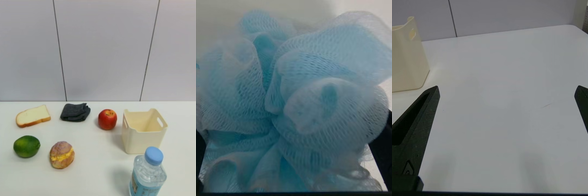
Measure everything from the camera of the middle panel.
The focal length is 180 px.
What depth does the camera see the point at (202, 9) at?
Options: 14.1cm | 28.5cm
14.1cm
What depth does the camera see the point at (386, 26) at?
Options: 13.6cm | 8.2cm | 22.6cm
13.6cm
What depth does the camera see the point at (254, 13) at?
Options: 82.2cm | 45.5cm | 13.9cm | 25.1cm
13.9cm
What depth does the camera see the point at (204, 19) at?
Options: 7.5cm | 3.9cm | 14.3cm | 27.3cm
14.3cm
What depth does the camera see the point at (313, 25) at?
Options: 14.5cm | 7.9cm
14.5cm
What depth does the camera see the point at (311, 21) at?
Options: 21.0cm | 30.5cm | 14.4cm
14.4cm
